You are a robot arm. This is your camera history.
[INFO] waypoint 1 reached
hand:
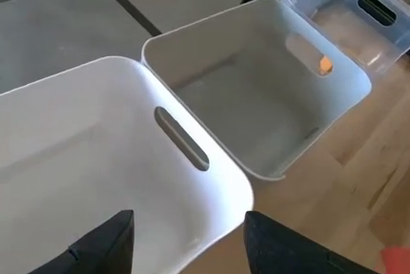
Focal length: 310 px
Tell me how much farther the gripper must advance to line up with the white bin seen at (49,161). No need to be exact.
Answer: ~13 cm
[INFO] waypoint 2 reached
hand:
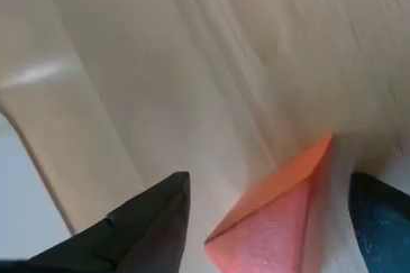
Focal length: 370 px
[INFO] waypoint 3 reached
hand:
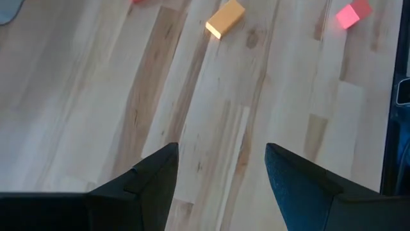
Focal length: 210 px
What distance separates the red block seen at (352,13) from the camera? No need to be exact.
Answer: ~32 cm
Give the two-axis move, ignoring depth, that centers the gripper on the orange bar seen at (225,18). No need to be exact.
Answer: right: 2 cm, up: 9 cm
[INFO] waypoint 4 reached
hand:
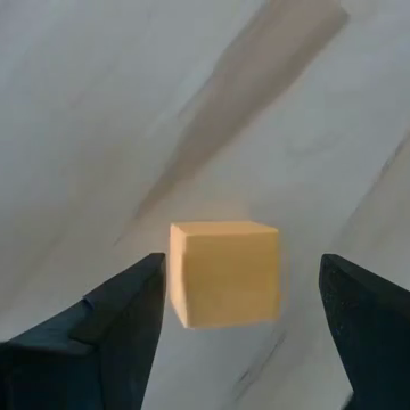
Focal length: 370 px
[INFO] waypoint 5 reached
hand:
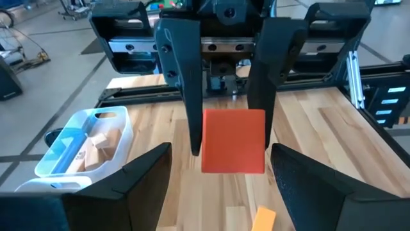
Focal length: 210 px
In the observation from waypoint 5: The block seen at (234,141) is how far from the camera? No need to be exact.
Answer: ~11 cm
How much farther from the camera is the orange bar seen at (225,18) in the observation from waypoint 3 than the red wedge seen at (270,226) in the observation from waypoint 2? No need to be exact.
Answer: 23 cm
